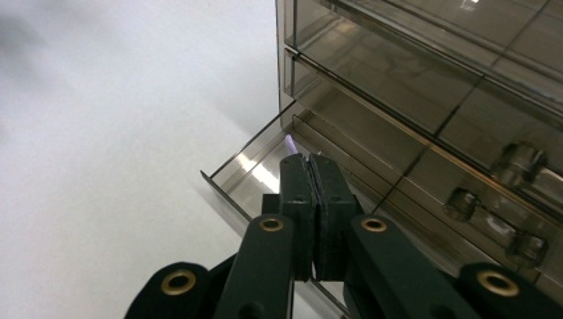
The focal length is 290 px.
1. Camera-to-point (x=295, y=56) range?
13.7 centimetres
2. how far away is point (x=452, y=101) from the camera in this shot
9.4 centimetres
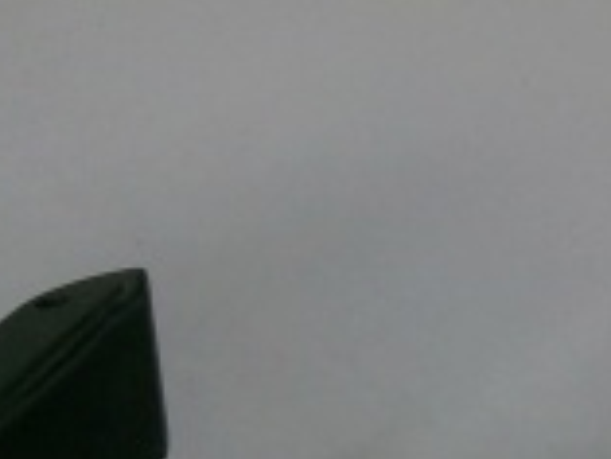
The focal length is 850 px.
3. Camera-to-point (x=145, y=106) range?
19.0 centimetres
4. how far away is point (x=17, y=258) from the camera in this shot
16.4 centimetres
